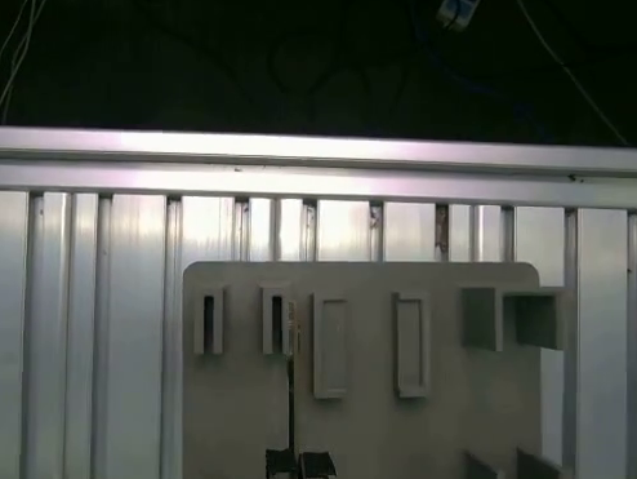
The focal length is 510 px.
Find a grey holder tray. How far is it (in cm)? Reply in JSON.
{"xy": [418, 355], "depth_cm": 28.4}
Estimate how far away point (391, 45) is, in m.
1.151
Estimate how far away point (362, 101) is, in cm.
114.5
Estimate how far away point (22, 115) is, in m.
1.117
